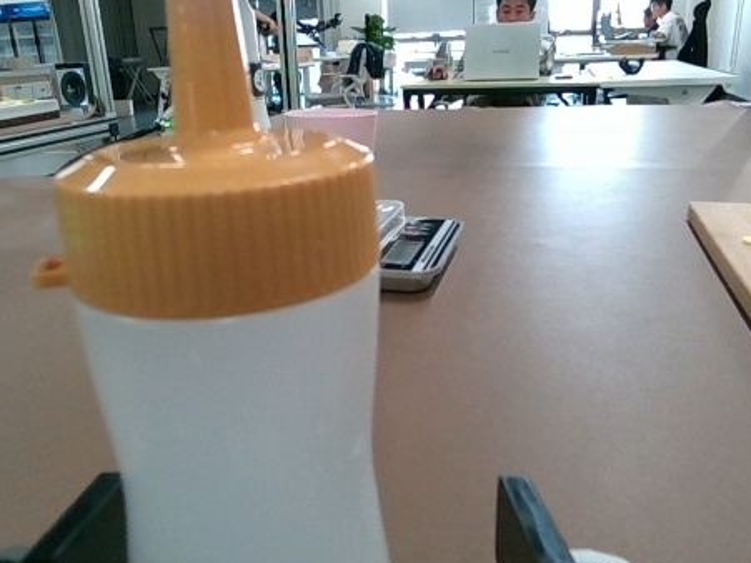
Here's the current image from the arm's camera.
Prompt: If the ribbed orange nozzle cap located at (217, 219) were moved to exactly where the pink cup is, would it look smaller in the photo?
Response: yes

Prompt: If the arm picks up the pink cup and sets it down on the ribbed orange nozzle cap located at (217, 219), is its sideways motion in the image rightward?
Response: no

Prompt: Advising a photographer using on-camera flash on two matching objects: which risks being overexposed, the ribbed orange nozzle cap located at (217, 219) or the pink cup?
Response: the ribbed orange nozzle cap

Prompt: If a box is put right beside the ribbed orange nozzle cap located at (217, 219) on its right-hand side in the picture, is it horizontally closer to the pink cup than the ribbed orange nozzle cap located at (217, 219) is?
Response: yes

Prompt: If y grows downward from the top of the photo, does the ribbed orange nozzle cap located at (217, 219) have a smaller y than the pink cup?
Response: no

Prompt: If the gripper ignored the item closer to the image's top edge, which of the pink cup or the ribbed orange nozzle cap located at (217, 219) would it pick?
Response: the ribbed orange nozzle cap

